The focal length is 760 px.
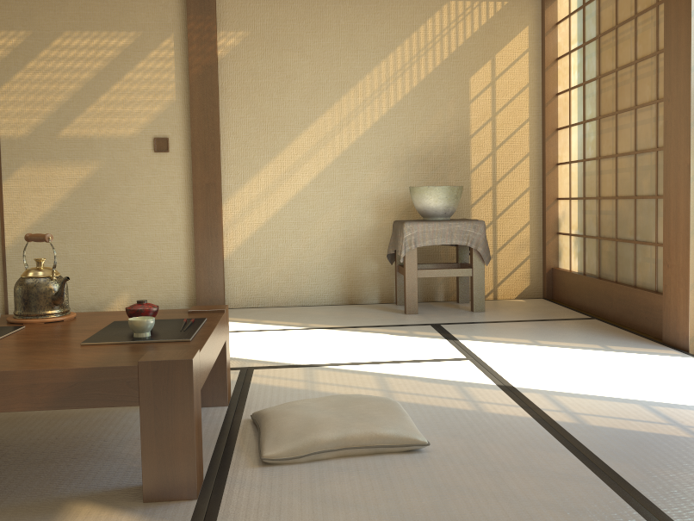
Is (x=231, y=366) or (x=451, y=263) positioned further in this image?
(x=451, y=263)

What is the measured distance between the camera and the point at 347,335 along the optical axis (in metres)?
4.17

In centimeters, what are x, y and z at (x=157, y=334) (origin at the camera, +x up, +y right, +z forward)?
(-22, -55, 227)

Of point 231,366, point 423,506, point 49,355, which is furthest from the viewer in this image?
point 231,366

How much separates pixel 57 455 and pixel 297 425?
71 cm

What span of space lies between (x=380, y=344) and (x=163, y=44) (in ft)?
9.10

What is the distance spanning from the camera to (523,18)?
543 centimetres

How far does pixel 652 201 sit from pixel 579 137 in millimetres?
1144

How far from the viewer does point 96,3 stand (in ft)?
17.2

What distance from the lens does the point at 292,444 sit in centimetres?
216

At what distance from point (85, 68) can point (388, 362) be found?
3213 millimetres

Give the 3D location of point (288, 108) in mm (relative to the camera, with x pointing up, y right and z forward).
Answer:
(1070, -412, 5367)

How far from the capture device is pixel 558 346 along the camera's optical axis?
3696 millimetres

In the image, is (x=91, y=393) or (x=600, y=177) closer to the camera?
(x=91, y=393)

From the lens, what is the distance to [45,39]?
523 cm

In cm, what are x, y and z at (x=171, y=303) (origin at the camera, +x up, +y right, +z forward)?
(-30, -123, 542)

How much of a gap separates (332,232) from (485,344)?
192cm

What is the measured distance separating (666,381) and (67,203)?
4.05m

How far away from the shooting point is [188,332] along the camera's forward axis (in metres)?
2.28

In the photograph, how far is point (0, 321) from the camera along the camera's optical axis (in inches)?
105

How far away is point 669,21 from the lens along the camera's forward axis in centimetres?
357

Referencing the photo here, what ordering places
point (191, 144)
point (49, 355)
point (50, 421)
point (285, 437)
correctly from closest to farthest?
point (49, 355), point (285, 437), point (50, 421), point (191, 144)

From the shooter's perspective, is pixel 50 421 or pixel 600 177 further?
pixel 600 177
